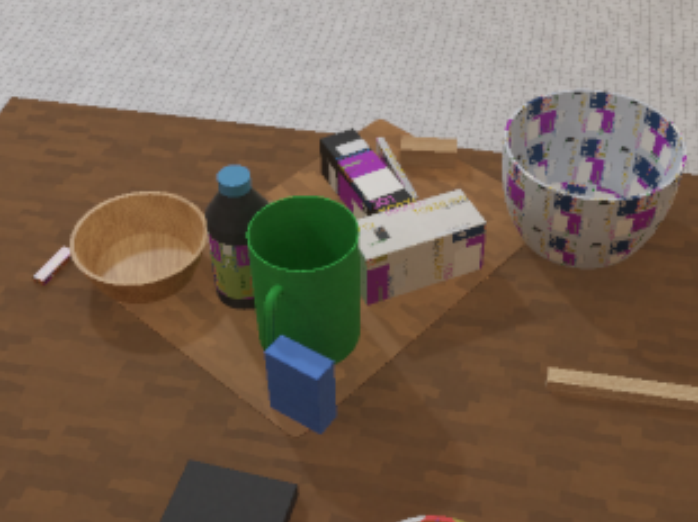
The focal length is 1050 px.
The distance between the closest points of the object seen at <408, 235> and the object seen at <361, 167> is 0.8 centimetres.
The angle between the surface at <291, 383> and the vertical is 0 deg.
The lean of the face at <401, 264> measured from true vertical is 0 deg.
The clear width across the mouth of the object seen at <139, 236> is 12.9 centimetres.
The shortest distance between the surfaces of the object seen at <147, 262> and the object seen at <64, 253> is 2.3 centimetres.
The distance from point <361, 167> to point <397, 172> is 6.0 centimetres.
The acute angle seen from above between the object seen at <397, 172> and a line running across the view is 72 deg.
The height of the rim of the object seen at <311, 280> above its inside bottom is 12.6 centimetres.
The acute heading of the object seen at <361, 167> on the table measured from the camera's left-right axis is 63 deg.
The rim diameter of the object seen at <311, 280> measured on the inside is 9.6 centimetres.
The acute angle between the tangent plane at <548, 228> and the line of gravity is 9 deg.
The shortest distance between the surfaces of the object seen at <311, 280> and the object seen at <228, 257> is 0.8 centimetres.
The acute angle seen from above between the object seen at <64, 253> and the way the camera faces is 28 deg.
